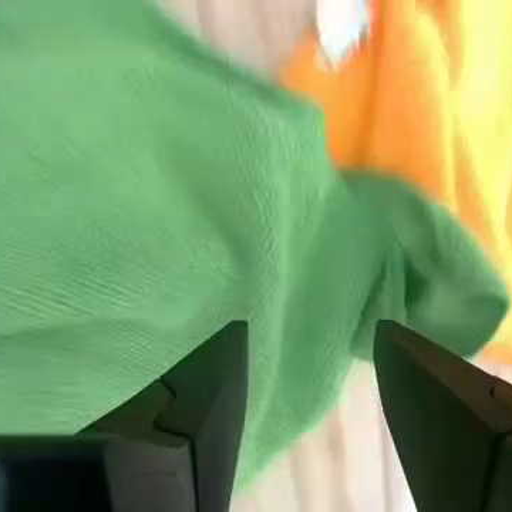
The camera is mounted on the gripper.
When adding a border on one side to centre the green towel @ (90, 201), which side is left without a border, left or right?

right

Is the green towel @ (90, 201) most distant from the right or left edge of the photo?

right

